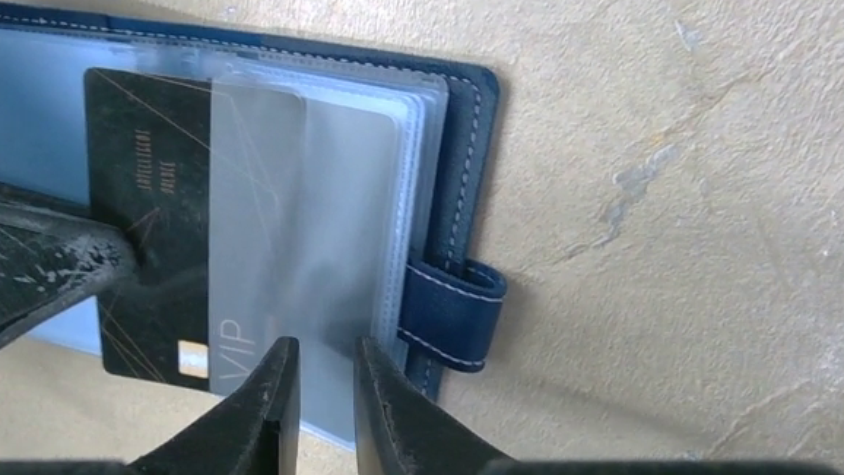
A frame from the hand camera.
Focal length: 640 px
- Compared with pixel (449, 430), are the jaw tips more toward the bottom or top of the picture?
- top
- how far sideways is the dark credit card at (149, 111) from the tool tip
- left: 1.7 in
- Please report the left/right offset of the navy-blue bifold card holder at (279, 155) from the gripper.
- left: 0.4 in
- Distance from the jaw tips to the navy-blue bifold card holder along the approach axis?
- 1.3 in
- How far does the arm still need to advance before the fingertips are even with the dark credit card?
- 1.8 in
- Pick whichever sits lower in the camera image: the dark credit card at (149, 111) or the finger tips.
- the finger tips
